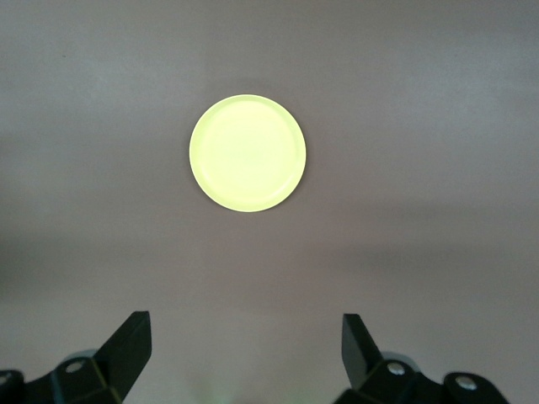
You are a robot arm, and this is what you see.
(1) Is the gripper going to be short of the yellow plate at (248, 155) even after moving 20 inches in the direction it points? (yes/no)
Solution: no
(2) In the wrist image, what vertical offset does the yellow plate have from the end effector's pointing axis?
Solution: up: 3.7 inches
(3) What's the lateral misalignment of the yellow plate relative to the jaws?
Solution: left: 0.9 inches
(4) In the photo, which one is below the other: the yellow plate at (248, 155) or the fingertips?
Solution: the fingertips
